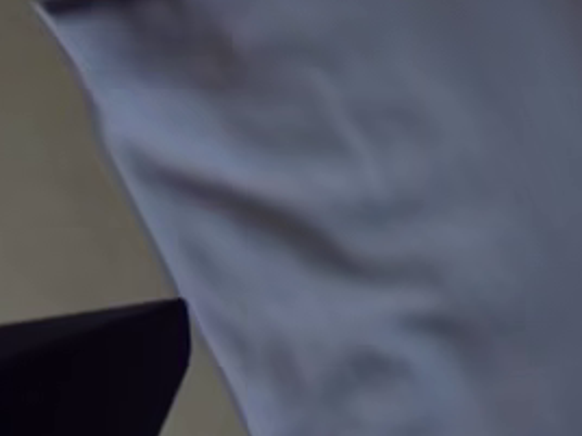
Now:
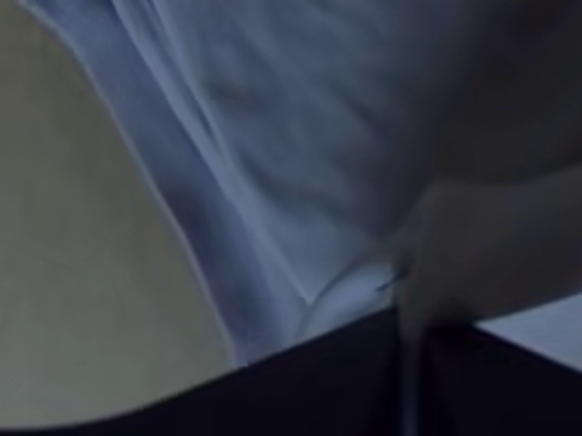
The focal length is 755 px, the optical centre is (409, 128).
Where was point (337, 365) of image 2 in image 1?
on the gripper
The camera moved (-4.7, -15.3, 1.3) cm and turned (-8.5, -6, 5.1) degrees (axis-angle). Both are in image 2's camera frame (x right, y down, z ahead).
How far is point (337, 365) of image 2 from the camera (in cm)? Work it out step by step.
Match in image 1: it moves with the camera, so can't triangulate
Depth ≈ 7.8 cm
